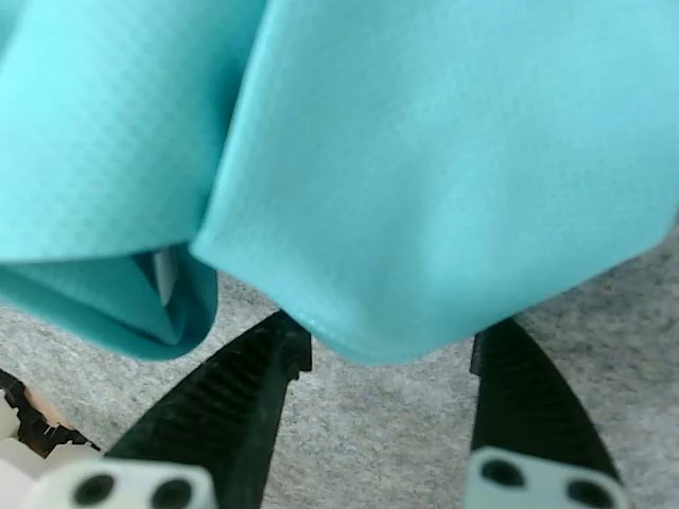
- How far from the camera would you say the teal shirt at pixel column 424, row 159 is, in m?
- 0.078 m
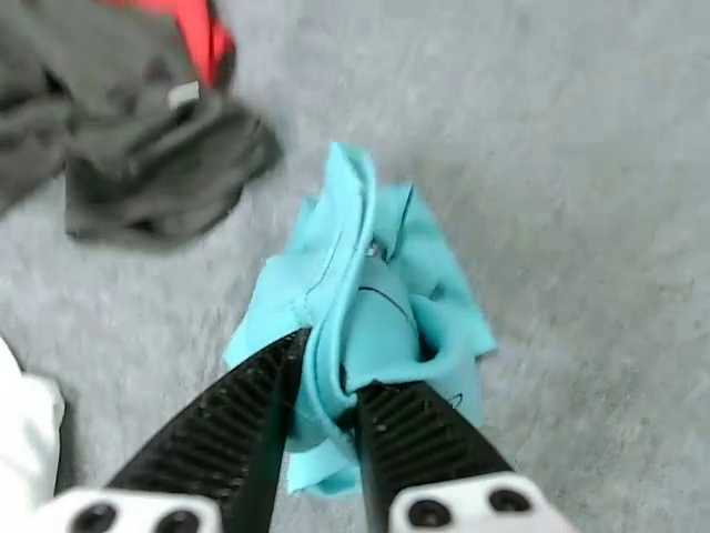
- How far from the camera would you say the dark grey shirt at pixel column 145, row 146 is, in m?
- 0.280 m
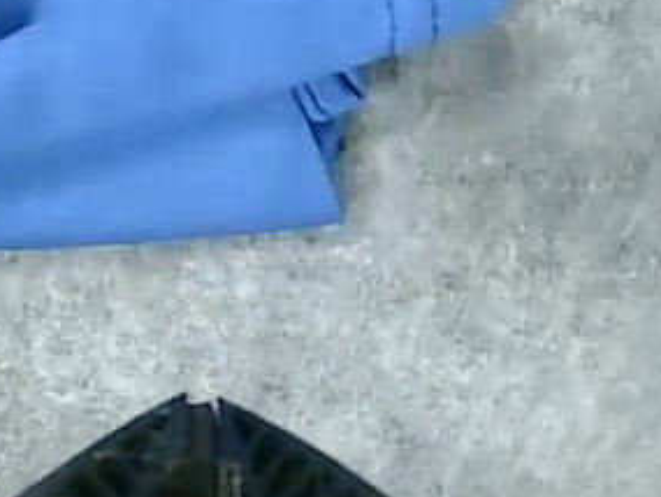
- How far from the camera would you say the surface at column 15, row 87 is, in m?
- 0.152 m
